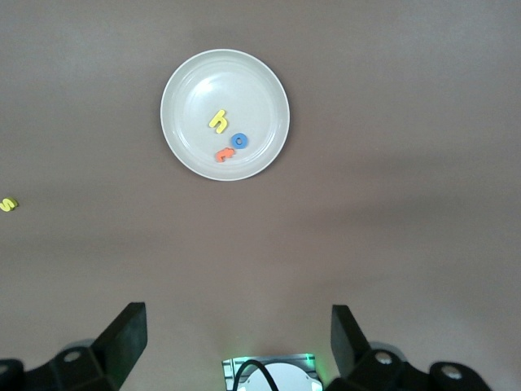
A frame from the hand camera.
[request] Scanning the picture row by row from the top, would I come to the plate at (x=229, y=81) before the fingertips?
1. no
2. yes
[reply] 2
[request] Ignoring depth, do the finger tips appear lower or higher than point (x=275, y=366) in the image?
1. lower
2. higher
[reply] 2
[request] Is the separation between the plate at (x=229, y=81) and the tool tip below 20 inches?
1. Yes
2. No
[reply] 1
